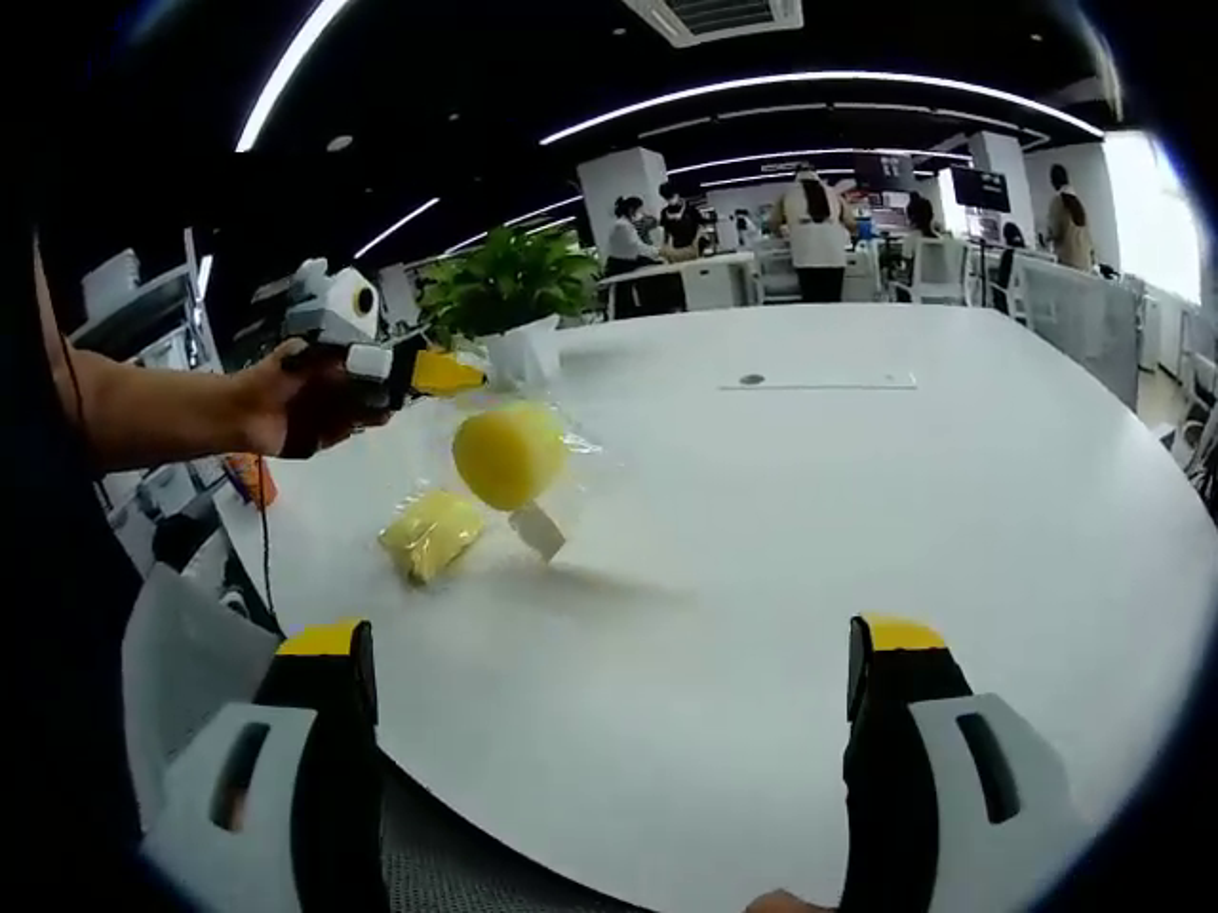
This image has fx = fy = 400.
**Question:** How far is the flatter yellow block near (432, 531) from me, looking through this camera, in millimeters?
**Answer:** Looking through the camera, the flatter yellow block near (432, 531) is about 353 millimeters away.

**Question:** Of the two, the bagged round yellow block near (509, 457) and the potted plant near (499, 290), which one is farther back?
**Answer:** Out of the bagged round yellow block near (509, 457) and the potted plant near (499, 290), the one further from the camera is the potted plant.

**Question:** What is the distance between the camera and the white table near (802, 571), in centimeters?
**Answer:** From the lens, the white table near (802, 571) is about 25.1 centimeters away.

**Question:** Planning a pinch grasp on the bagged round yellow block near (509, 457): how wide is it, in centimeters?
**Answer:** Measured across, the bagged round yellow block near (509, 457) comes to 7.5 centimeters.

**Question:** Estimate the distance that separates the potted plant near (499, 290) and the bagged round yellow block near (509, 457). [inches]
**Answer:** A string stretched from the potted plant near (499, 290) to the bagged round yellow block near (509, 457) would measure 21.1 inches.

